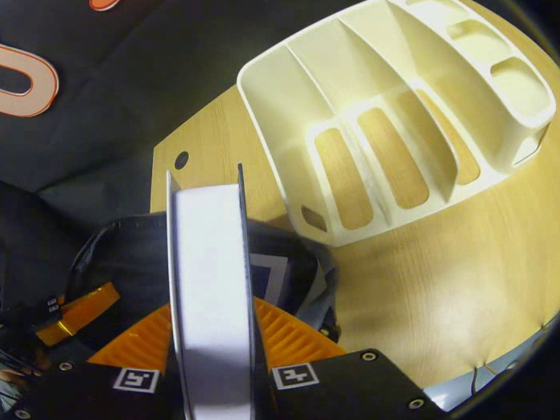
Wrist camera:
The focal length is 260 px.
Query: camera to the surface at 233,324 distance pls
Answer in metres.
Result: 0.105m
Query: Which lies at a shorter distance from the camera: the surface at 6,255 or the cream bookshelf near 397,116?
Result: the cream bookshelf near 397,116
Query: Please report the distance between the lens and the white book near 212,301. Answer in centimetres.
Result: 10.7cm
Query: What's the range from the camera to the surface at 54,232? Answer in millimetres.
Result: 677mm
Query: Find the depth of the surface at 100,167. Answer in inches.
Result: 28.9in
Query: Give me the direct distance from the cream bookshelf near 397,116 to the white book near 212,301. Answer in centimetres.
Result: 38.8cm
